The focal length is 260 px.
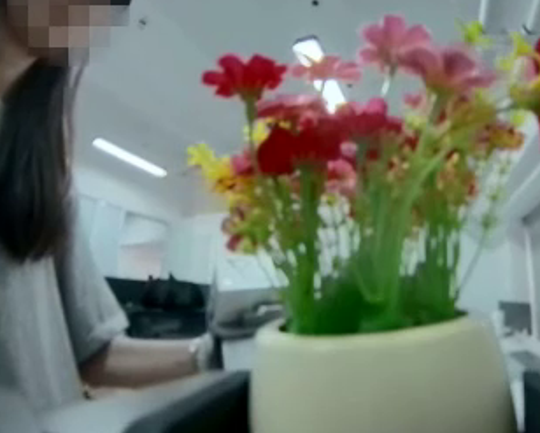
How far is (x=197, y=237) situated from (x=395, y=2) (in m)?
4.592

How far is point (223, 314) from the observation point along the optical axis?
0.670ft

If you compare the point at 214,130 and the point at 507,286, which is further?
the point at 214,130

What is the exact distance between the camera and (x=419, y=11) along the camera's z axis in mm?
1676

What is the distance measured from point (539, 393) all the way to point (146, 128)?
16.469ft

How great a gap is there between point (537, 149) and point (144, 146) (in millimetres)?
5434

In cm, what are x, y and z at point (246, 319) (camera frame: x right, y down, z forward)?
(-2.1, 7.9, 20.4)

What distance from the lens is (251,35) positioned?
247.4 centimetres

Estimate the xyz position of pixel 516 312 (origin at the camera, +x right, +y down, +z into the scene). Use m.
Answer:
(1.645, 0.661, 1.202)

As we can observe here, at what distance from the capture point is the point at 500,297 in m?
1.908

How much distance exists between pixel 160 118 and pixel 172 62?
4.024ft

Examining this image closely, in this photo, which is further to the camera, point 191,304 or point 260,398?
point 191,304

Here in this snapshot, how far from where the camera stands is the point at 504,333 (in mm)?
1203

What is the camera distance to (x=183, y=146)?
15.538ft

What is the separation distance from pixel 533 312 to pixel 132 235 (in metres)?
6.180

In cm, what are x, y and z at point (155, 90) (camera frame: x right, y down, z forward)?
(-154.2, -159.4, 346.2)

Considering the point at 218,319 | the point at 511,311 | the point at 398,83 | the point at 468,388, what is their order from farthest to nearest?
the point at 398,83 → the point at 511,311 → the point at 218,319 → the point at 468,388

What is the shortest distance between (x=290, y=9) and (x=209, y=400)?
9.016 ft

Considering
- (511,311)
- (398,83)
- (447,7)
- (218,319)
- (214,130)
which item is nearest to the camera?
(218,319)

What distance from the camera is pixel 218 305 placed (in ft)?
0.671

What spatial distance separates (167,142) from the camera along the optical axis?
469.5 centimetres

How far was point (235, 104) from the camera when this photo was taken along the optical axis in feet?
11.586

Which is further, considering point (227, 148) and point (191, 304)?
point (227, 148)
